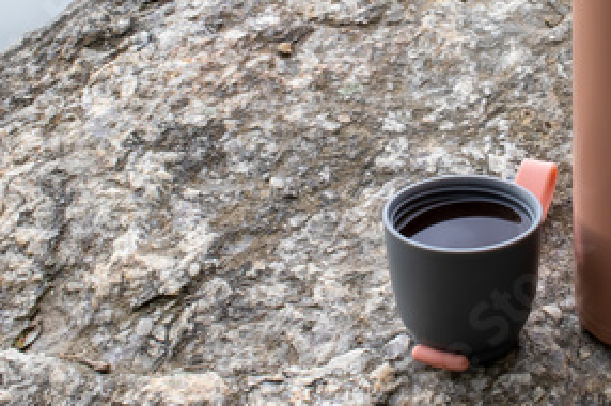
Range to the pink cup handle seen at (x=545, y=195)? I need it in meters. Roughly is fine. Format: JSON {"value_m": 0.78}
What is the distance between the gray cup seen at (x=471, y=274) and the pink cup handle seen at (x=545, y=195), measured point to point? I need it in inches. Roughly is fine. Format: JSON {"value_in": 4}
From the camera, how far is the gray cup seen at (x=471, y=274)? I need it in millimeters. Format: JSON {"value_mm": 675}
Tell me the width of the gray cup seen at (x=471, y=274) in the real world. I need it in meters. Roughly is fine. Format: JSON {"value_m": 0.06}
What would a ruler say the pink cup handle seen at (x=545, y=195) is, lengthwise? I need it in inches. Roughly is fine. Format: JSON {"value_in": 4}
